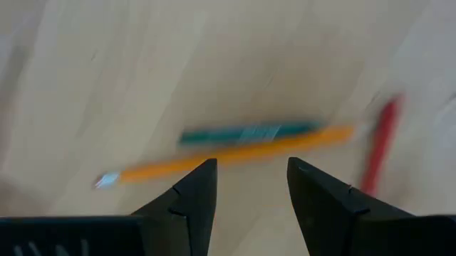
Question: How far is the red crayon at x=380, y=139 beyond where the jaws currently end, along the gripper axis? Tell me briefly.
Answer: About 3.8 centimetres, forward only.

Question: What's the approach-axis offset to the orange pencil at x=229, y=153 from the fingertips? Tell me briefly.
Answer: Something like 4.5 centimetres.

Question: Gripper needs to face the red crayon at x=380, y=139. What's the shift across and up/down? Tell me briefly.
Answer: Shift it 8.5 centimetres to the right and 0.1 centimetres up.

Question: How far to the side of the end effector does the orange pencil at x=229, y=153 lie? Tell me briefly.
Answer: 1.1 centimetres to the left or so.

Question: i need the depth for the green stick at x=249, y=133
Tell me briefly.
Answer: Maybe 15.1 centimetres.

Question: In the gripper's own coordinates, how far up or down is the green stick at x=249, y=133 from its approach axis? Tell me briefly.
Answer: 0.2 centimetres up.

